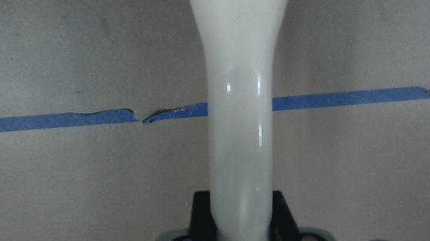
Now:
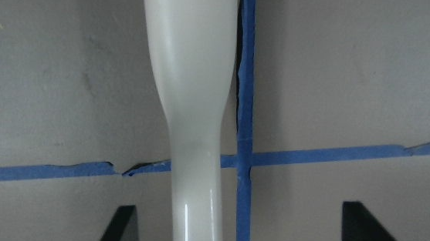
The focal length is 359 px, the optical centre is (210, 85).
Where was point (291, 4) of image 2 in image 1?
out of view
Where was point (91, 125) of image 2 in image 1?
[110, 72]
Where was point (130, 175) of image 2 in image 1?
[151, 121]
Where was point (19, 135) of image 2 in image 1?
[40, 83]
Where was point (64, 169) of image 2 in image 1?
[85, 117]
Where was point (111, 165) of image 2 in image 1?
[131, 112]
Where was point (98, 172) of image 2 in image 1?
[119, 119]
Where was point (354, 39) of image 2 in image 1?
out of view
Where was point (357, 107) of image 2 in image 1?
[378, 48]
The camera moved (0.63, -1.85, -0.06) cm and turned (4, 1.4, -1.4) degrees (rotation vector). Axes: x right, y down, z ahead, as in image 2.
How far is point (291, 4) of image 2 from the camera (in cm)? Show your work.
Match in image 1: out of view, so can't triangulate
Depth: about 20.0 cm
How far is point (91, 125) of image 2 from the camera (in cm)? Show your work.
Match in image 1: (110, 72)
Lens distortion: small
With the camera's turn undone = (110, 72) rotated by (-4, -1.4, 1.4) degrees = (101, 95)
Disparity in y = 95 - 125 = -30 px
Pixels from centre = 95 - 85 = 10 px
Depth = (focal length * move down - pixels from centre * move ahead) / disparity = (359 * (-1.85) - 10 * (-0.06)) / (-30) = (-664.15 - (-0.6)) / (-30) = -663.55 / (-30) = 22.1 cm
